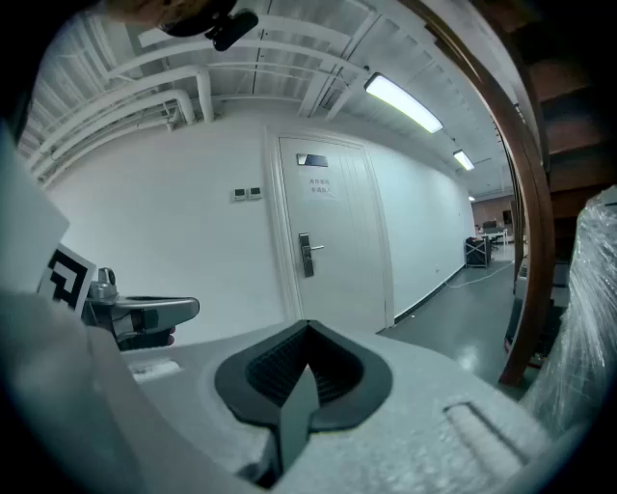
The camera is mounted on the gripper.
1. In this picture, how far from the camera is the spot at (372, 151) in cm?
around 139.3 centimetres
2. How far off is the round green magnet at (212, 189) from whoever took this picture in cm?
round green magnet not visible
3. Using depth, how far is the lock at (306, 258) from the spot at (314, 111) in cm?
around 135.5 centimetres
